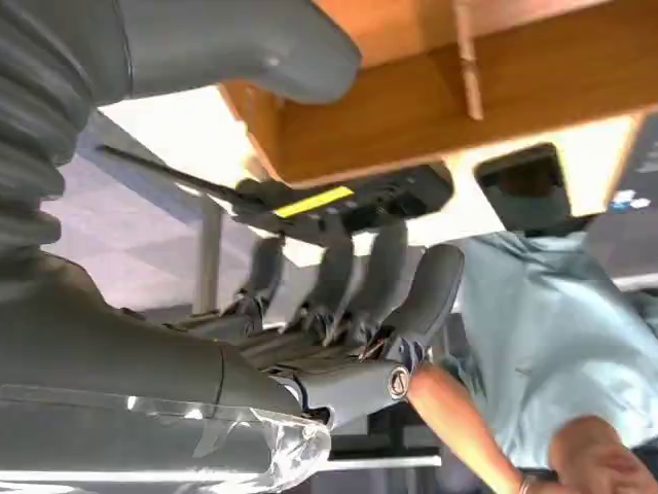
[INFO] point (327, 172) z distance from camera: 22 cm
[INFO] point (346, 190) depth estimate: 38 cm
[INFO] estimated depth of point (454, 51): 22 cm
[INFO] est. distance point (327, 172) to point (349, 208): 20 cm
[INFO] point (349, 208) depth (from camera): 42 cm
